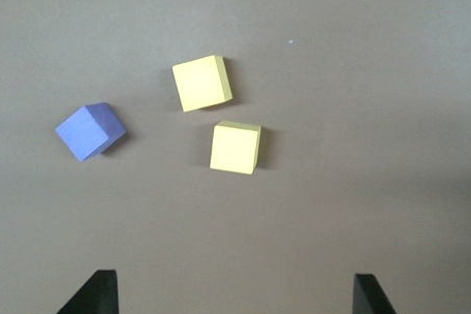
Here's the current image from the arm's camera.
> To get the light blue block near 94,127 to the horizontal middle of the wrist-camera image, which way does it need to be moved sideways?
right
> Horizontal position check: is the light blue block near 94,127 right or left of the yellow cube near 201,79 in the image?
left
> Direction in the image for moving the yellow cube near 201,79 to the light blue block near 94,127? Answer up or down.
down
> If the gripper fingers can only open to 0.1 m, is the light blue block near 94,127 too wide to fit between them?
no
